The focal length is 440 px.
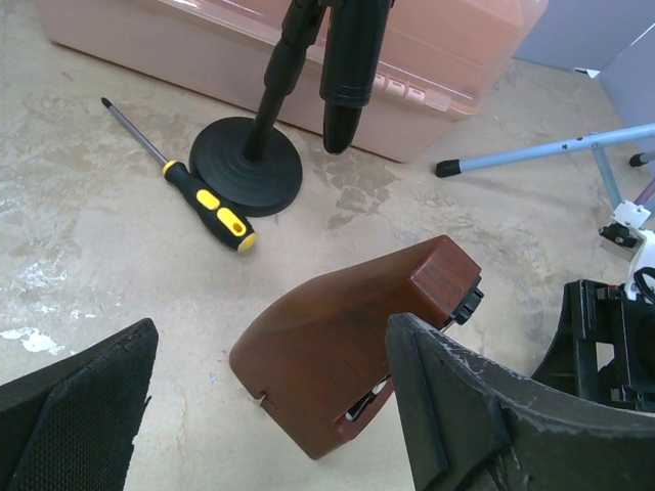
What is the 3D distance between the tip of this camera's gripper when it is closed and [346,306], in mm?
80

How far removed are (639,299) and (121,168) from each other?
44.4 centimetres

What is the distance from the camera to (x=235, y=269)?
0.373m

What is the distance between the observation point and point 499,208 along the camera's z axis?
54.2 cm

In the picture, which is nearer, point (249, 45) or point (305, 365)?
point (305, 365)

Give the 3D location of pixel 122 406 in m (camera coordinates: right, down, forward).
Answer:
(-0.054, 0.043, 0.112)

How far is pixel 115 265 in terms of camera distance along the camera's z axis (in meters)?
0.336

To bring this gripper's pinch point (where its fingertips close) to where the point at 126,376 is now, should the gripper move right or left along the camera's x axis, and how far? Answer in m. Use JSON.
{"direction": "left", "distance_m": 0.038}

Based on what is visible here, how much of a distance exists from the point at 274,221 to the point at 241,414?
17.4cm

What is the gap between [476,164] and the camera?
0.502 meters

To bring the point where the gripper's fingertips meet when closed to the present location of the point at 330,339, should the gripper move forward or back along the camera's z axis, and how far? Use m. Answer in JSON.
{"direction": "forward", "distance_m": 0.093}

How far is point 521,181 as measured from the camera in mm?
582

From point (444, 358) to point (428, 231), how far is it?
0.387 m

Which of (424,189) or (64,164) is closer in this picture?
(64,164)

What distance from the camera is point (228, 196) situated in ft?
1.272

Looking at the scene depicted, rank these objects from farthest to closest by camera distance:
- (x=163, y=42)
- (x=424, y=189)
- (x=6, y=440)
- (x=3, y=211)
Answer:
(x=424, y=189) → (x=163, y=42) → (x=3, y=211) → (x=6, y=440)

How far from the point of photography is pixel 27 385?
0.275 feet

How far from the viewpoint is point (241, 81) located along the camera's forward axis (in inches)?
16.38

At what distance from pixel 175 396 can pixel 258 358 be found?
0.071 metres

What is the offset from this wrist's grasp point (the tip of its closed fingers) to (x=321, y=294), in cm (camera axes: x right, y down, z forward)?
(1.3, 0.1, 10.1)

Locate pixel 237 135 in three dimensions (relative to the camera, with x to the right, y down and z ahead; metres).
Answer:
(-0.086, -0.105, 0.416)

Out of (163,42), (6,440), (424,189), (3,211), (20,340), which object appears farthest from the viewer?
(424,189)

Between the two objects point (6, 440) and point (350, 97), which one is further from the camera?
point (350, 97)

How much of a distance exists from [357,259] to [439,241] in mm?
226

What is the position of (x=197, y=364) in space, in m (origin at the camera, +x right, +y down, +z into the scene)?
(-0.099, 0.090, 0.326)

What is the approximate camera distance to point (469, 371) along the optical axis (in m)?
0.094

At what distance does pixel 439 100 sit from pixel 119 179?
29.1cm
